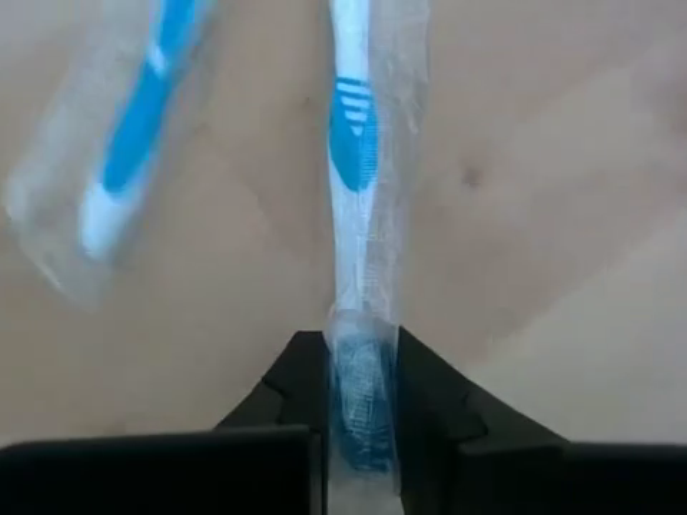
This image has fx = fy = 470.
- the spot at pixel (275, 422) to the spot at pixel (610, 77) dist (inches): 5.9
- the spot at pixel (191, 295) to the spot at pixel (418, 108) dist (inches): 3.2
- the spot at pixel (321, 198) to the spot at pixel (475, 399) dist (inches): 2.7
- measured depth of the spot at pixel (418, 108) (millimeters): 134
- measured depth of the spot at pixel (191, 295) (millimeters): 110
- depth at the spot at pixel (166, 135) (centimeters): 12.1
